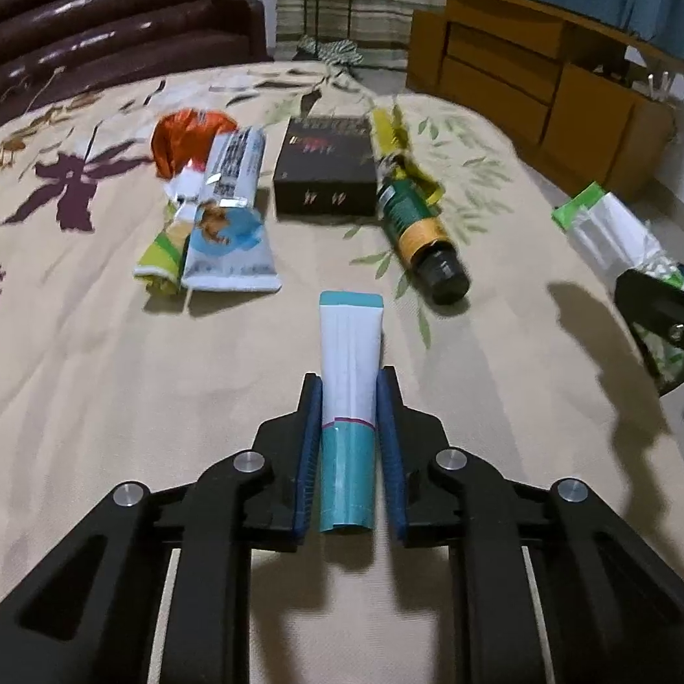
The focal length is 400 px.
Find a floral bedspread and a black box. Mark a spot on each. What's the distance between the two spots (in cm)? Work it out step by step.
Floral bedspread: at (56, 399), depth ~ 12.3 cm
Black box: at (326, 160), depth ~ 20.9 cm
Gap across the image ~ 15.5 cm
Depth gap = 20.9 - 12.3 = 8.6 cm
Straight-line distance = sqrt(gap across the image**2 + depth gap**2) = sqrt(15.5**2 + 8.6**2) = 17.7 cm
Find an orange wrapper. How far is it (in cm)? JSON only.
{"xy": [182, 136], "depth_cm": 21.5}
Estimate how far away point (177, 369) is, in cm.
14.0
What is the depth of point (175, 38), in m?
1.722
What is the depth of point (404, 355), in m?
0.149
